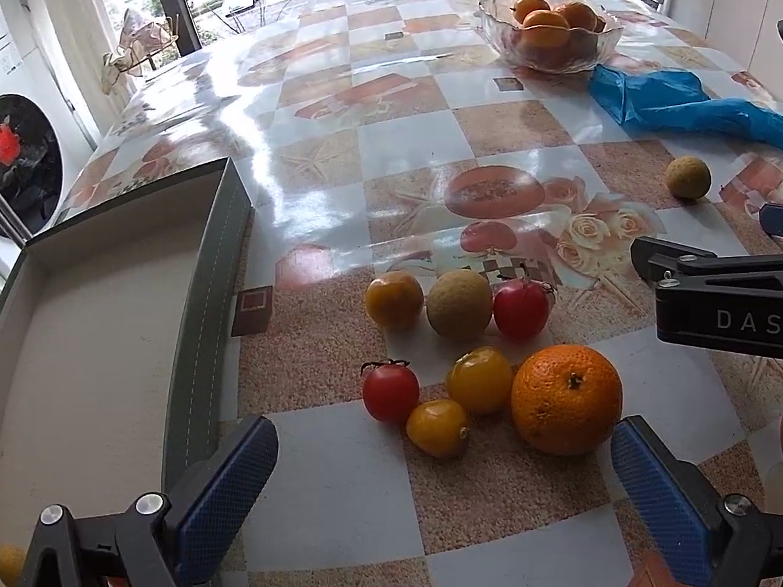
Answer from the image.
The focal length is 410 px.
Is the red tomato located at (x=390, y=384) narrow enough to grasp if the fingers open to 3 centimeters? Reply YES or NO.
=> YES
Can you confirm whether the tan round fruit located at (x=459, y=304) is narrower than 5 centimeters? Reply YES or NO.
=> YES
